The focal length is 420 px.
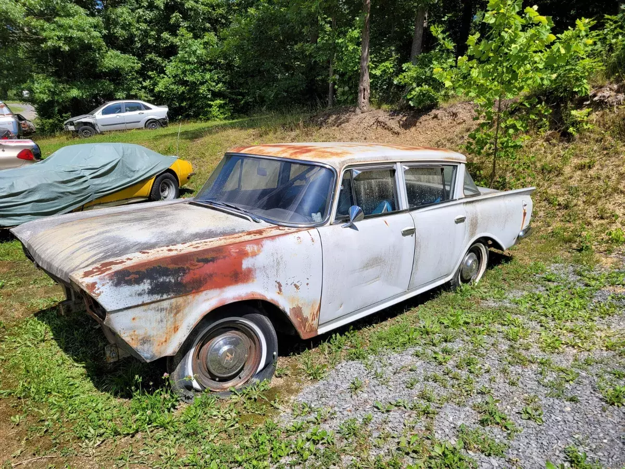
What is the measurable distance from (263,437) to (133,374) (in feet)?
4.04

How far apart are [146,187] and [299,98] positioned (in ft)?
37.3

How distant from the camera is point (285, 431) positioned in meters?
2.73

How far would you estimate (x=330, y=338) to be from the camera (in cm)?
383

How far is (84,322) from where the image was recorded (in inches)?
160

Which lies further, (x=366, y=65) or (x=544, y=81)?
(x=366, y=65)

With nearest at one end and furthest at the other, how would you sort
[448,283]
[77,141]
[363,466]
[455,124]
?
1. [363,466]
2. [448,283]
3. [455,124]
4. [77,141]

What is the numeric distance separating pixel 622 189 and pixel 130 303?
7.45 metres

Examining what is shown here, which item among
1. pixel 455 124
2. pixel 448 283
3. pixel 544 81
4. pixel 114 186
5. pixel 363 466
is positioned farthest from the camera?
pixel 455 124

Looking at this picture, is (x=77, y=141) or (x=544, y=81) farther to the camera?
(x=77, y=141)

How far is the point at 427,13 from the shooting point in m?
14.6

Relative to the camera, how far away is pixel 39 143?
56.3 ft

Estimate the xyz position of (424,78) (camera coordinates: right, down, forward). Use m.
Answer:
(2.89, -4.03, 10.89)

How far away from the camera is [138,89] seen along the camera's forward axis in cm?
2138

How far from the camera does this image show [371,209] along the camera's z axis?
148 inches

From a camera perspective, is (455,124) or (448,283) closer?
(448,283)

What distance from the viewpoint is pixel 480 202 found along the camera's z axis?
4.69 meters

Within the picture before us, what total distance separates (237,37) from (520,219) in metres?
15.4

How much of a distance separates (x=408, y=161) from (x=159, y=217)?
7.72ft

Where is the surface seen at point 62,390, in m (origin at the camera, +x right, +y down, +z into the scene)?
(-1.82, 1.13, 3.06)

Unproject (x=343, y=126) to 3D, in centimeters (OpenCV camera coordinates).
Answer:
(86, -300, 1171)

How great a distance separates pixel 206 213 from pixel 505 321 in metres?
3.06

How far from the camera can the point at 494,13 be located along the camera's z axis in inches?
232
